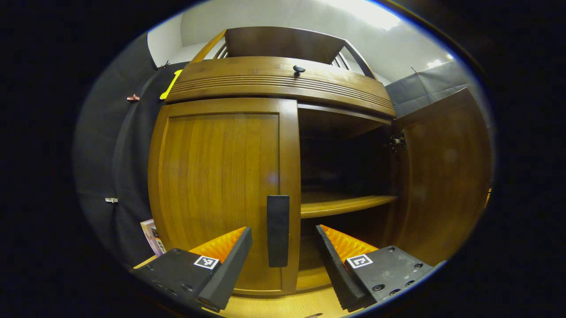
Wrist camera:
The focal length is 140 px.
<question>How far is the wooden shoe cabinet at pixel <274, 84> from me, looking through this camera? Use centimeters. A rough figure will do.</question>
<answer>24cm</answer>
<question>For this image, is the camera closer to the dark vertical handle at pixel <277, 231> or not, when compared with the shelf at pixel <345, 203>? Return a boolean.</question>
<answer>true</answer>
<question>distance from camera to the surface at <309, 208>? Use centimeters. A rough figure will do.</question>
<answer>25cm</answer>
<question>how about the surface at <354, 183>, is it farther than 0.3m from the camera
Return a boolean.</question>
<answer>true</answer>
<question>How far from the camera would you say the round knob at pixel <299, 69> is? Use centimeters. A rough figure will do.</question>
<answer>23cm</answer>
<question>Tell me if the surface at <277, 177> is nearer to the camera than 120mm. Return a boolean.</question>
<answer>false</answer>
